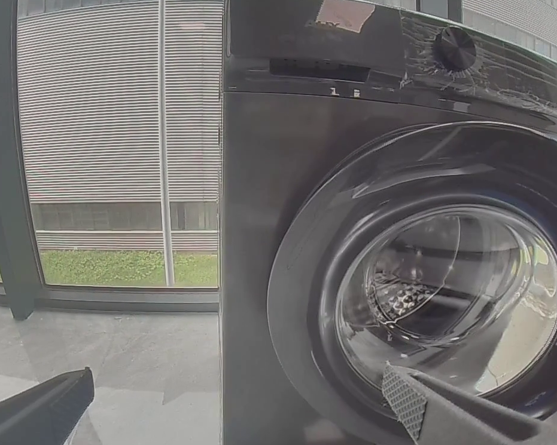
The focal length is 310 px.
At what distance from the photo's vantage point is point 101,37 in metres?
0.774

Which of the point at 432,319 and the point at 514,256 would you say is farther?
the point at 432,319

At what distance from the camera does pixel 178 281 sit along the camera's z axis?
1.094 meters

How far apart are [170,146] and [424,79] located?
78.8cm

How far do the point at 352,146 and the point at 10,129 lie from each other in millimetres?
1049

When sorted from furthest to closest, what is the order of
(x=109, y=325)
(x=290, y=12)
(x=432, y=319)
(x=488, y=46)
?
(x=109, y=325)
(x=432, y=319)
(x=488, y=46)
(x=290, y=12)

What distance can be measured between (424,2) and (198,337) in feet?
4.500

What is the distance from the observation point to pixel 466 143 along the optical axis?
36.5 cm

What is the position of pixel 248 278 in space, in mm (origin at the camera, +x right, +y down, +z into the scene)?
(-38, 73, 402)

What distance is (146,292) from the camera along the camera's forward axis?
3.517 feet

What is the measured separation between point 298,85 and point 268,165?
98 mm

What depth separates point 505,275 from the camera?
0.494 m

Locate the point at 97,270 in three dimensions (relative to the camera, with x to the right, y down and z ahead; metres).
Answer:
(-0.667, 0.183, 1.022)

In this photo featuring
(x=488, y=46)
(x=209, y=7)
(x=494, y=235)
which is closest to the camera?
(x=488, y=46)

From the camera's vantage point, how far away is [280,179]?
1.203 feet

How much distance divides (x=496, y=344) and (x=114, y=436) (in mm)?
863

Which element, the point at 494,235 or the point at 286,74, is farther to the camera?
the point at 494,235

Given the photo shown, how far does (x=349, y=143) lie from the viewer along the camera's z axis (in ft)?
1.203

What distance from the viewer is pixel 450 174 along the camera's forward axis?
0.382 metres

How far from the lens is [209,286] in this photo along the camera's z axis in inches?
44.42

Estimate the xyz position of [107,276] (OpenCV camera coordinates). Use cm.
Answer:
(-62.9, 20.6, 103.8)

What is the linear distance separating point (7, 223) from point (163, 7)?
2.831 ft

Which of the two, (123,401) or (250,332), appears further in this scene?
(123,401)
